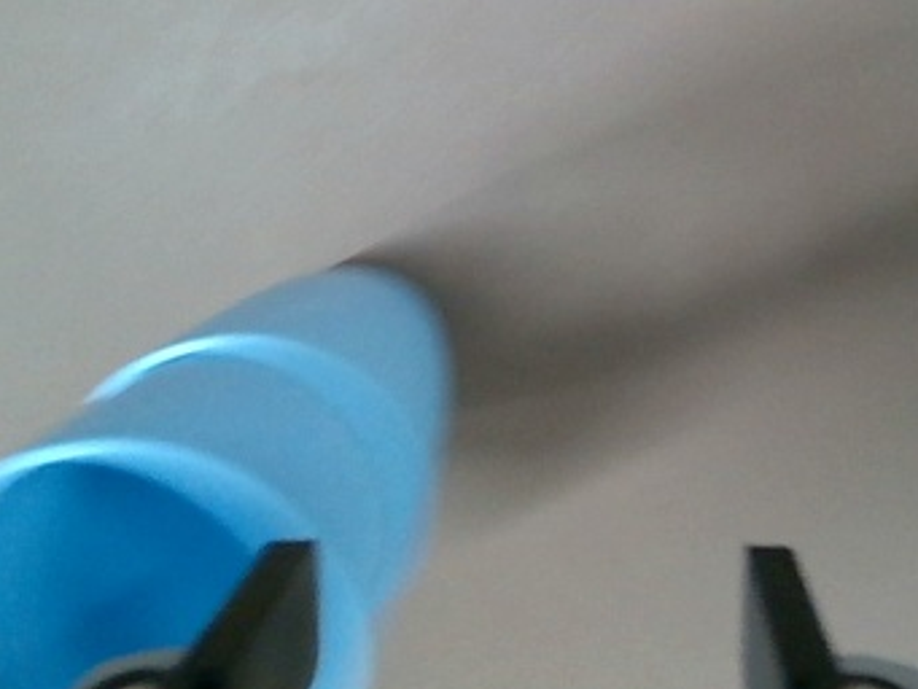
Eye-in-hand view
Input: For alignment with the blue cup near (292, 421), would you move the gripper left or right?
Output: left
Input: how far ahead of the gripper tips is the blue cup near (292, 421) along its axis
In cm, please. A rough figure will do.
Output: 3
